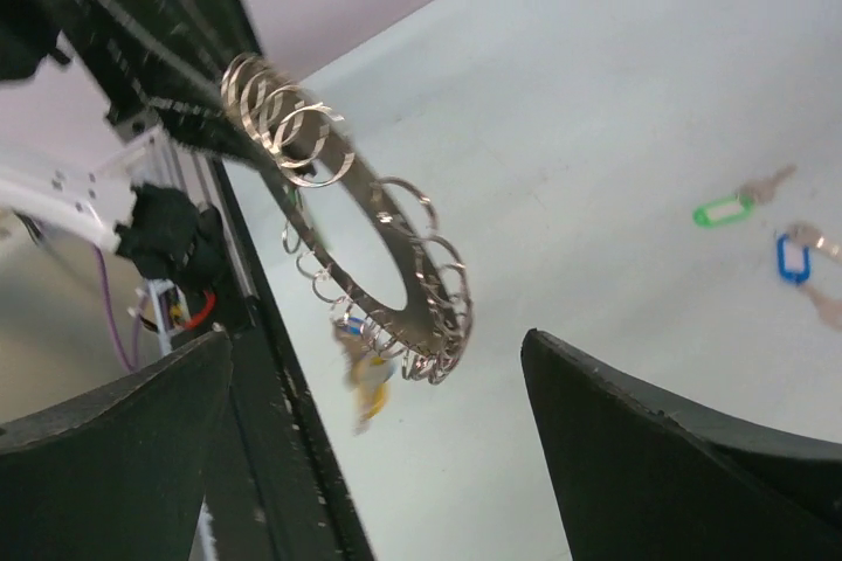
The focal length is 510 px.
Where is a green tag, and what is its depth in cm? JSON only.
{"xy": [730, 209], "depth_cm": 46.8}
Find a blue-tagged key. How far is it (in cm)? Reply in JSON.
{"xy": [792, 254], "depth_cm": 43.5}
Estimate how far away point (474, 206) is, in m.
0.560
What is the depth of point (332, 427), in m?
0.503
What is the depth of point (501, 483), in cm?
43.4
